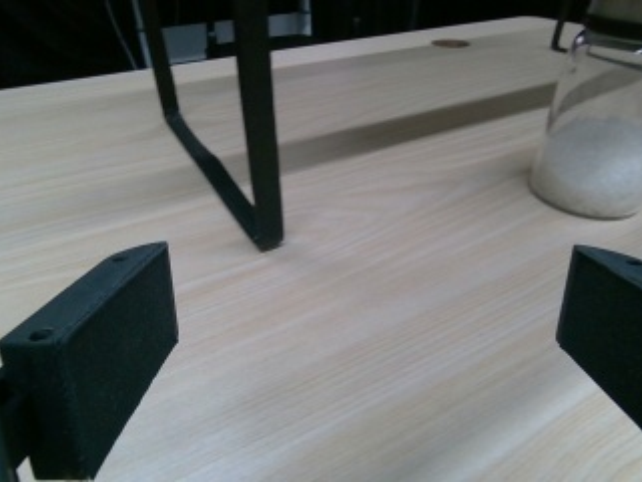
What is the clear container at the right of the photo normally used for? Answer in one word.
Storage

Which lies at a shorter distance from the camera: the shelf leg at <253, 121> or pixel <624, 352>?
pixel <624, 352>

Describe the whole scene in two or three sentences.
A pale wood-grain tabletop fills most of the view, with a black metal frame standing on it. A glass jar partly filled with something white sits at the right, and the dark fingers of a gripper show at the sides. The background behind the table is mostly black.

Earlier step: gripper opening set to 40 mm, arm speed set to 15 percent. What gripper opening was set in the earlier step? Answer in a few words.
40 mm

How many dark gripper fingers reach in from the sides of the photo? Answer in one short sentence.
There are two gripper fingers.

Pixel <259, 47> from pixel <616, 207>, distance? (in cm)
23.8

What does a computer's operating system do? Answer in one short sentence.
It manages the computer's hardware and lets other programs run.

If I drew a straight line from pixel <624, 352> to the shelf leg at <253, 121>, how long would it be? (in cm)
16.5

